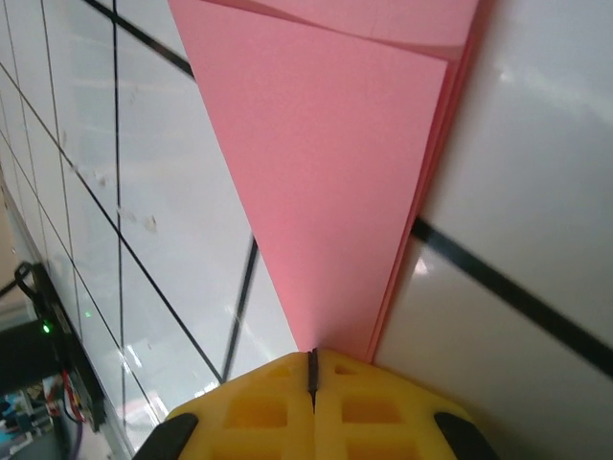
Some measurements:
viewer distance to the point at column 355, row 85 (cm):
6.7
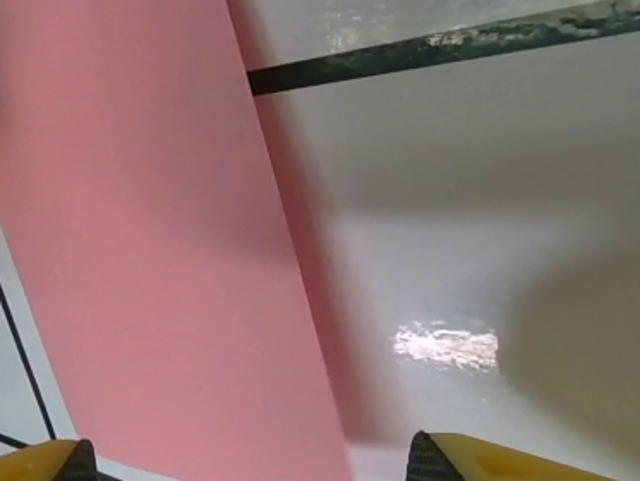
viewer distance to the point at column 19, row 90 (cm):
14.1
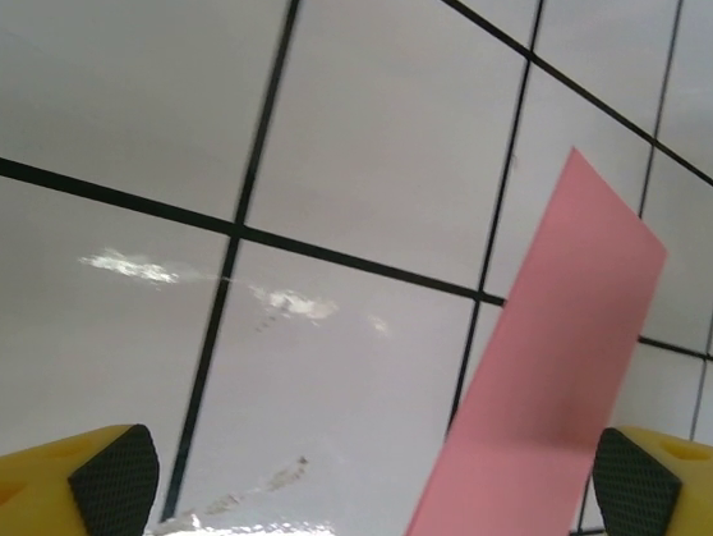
viewer distance to the point at column 102, row 386 (cm):
13.0
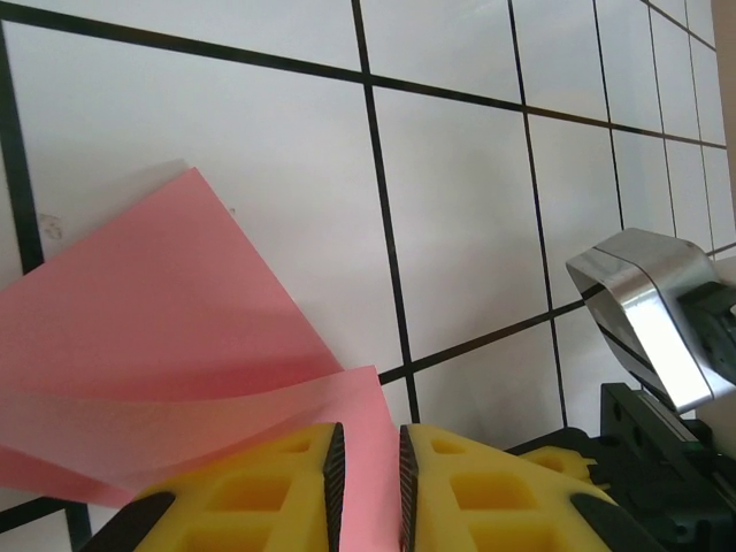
viewer distance to the point at column 579, row 153 (cm):
25.1
